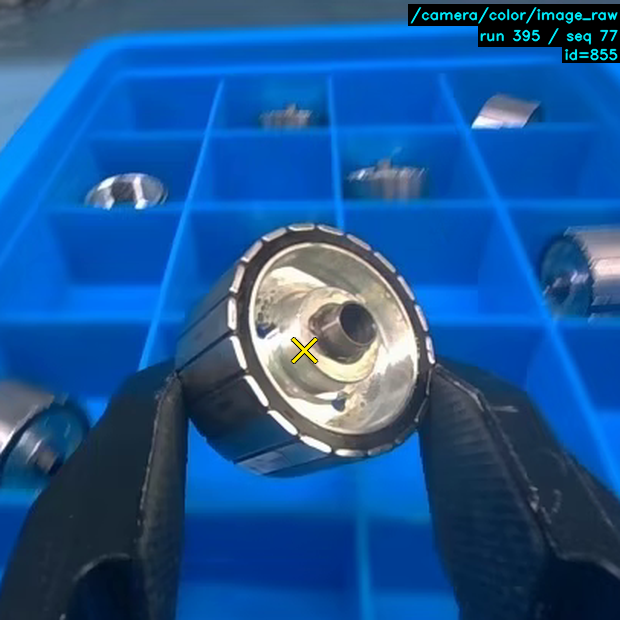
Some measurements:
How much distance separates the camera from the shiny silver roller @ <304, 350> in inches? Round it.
approx. 4 inches

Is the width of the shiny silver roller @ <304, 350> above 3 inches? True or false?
false

